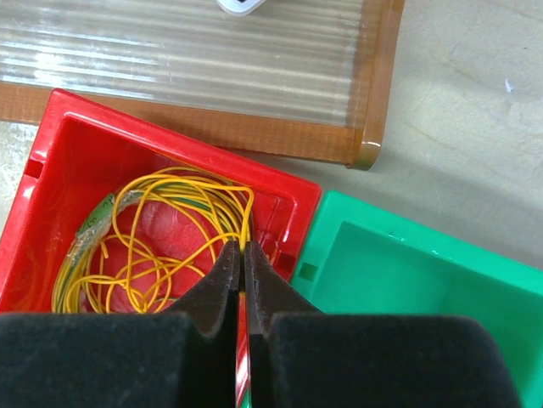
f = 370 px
real distance the point at (46,163) to the point at (66,159) (mm) = 11
distance the point at (467,38) to the point at (536,334) (mm) = 174
distance from camera to the point at (344,39) (mm) = 229
the point at (66,159) compared to the point at (145,218), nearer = point at (66,159)
